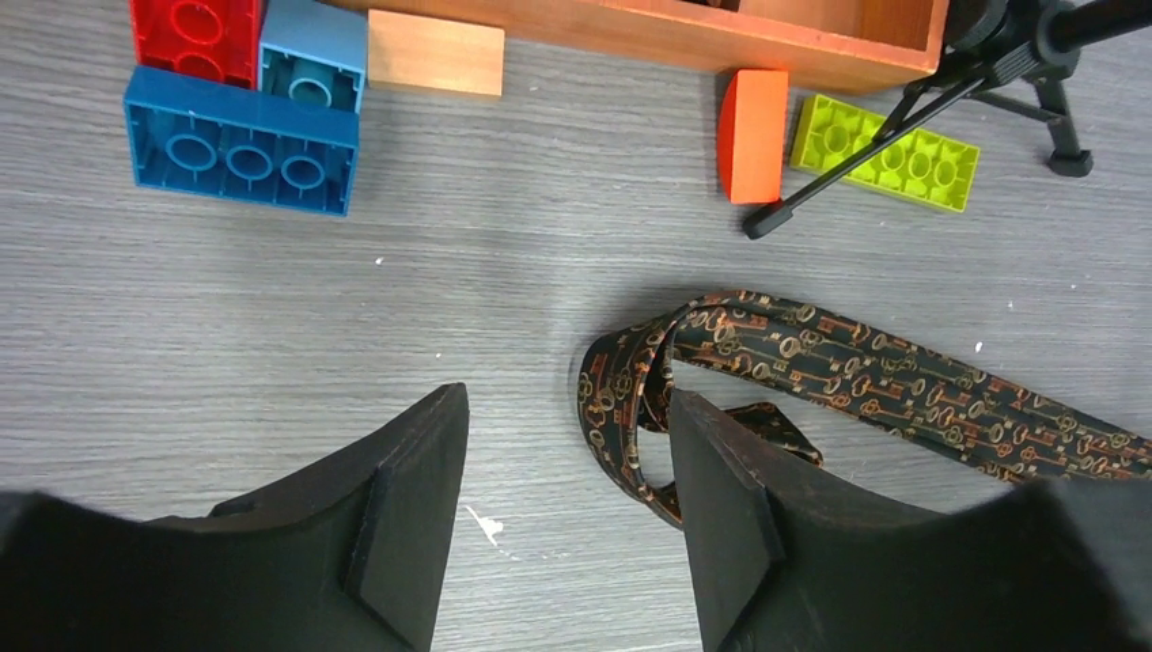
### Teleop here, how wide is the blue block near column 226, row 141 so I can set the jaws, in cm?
approximately 3.6 cm

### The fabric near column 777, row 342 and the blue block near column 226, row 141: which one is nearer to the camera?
the blue block

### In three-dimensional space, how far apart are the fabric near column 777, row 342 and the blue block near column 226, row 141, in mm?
approximately 231 mm

